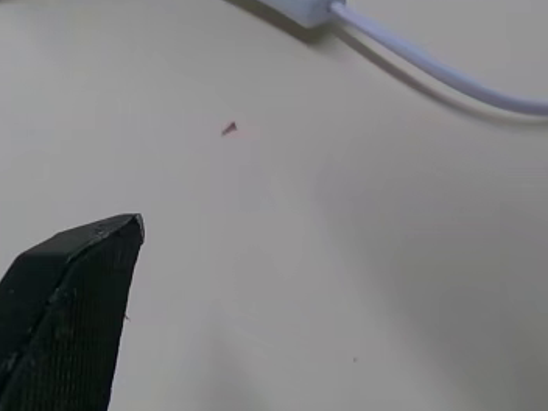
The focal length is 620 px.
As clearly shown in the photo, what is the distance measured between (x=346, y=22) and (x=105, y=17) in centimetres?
9.7

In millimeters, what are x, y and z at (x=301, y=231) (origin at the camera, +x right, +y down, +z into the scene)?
(8, 7, 183)

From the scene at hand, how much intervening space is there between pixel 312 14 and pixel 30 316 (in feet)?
0.595

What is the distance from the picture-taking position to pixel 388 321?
16.1 centimetres

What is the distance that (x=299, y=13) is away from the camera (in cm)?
22.4

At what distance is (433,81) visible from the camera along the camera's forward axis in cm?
22.2

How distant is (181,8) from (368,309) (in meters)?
0.151

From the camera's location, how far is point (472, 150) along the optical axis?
20.2 centimetres

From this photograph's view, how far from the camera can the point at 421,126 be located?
0.686 feet

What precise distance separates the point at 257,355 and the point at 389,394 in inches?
1.30

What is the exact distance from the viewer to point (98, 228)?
0.093 metres

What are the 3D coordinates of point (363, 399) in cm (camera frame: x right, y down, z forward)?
(2.1, 4.6, 14.7)

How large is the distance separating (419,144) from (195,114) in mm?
78

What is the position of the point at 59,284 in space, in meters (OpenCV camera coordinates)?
(-0.024, 0.009, 0.071)

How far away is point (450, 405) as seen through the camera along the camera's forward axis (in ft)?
0.465

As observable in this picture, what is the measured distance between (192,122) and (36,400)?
0.155 m

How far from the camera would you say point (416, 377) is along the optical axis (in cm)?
14.9

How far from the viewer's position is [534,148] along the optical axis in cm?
20.2
